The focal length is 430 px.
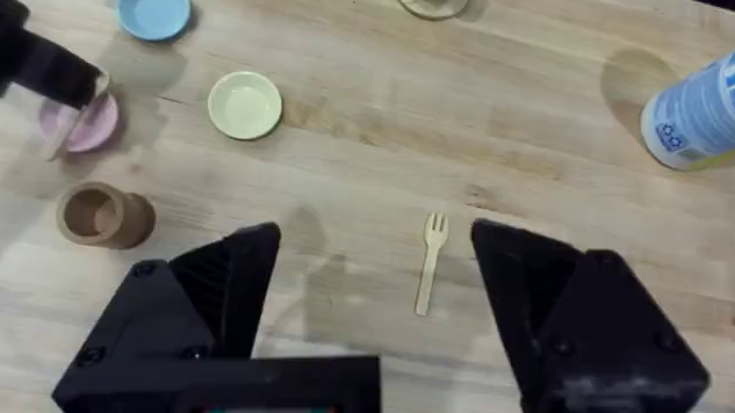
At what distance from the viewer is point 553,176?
1.668 feet

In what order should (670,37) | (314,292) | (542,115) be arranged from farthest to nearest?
(670,37) → (542,115) → (314,292)

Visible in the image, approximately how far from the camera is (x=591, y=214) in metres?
0.505

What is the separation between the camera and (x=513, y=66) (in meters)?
0.529

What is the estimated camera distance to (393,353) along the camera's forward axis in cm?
45.0

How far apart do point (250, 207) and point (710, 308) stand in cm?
54.9

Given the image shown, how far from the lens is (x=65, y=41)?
0.469 metres

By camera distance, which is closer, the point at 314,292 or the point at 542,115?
the point at 314,292

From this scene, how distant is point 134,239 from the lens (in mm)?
423

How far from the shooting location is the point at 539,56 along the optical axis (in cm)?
53.7

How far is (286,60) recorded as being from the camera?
0.495m

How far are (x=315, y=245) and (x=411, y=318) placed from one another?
0.131 m

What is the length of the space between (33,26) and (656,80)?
753 millimetres

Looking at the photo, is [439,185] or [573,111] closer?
[439,185]

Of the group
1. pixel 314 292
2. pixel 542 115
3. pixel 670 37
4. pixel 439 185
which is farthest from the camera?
pixel 670 37

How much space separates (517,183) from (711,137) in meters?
0.202

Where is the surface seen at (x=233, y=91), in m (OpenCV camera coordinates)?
(-0.150, -0.130, 0.477)

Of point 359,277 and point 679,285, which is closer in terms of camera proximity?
point 359,277

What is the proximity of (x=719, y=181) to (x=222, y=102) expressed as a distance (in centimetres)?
61.8

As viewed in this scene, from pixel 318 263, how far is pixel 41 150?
313 millimetres

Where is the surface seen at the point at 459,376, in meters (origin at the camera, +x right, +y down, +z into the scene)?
(0.098, 0.181, 0.454)

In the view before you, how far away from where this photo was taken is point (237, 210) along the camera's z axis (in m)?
0.458

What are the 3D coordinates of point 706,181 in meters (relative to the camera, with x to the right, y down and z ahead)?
(0.430, -0.032, 0.532)
